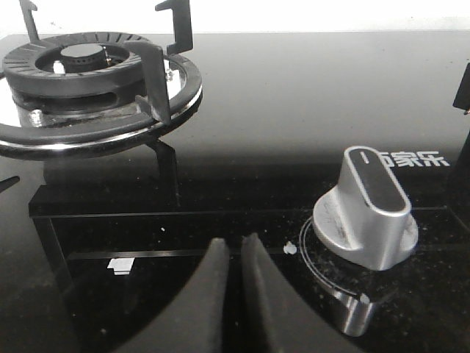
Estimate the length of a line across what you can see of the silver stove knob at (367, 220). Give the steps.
Actual size ≈ 3.8 cm
Endpoints: (346, 259), (393, 174)
Size in the image = √((393 − 346)² + (259 − 174)²) = 97 px
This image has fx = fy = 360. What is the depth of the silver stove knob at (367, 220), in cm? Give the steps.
Distance = focal length × actual size ÷ size in the image = 360 × 3.8 ÷ 97 = 14.1 cm
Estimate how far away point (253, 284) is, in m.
0.082
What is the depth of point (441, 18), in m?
0.574
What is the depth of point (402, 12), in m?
0.567
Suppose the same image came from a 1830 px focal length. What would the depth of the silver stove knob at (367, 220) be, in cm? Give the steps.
Distance = focal length × actual size ÷ size in the image = 1830 × 3.8 ÷ 97 = 71.7 cm
